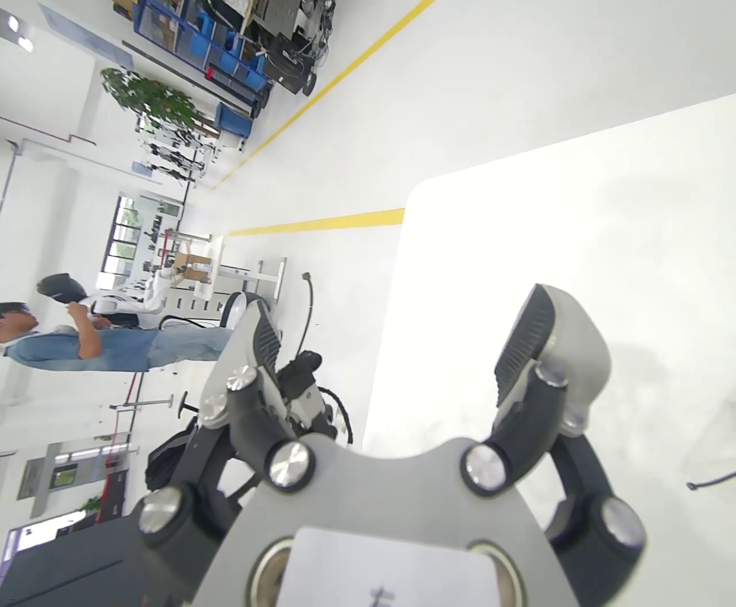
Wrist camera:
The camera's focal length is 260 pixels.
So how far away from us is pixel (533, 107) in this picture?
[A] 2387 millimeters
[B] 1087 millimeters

B

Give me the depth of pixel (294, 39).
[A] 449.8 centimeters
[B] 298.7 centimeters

B

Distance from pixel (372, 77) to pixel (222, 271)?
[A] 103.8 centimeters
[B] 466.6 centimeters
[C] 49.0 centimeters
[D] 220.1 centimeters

D

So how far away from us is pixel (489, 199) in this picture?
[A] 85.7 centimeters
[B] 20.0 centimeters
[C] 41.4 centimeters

C

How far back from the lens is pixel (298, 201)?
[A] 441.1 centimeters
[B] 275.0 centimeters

B

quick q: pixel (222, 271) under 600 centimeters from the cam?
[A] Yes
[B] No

A

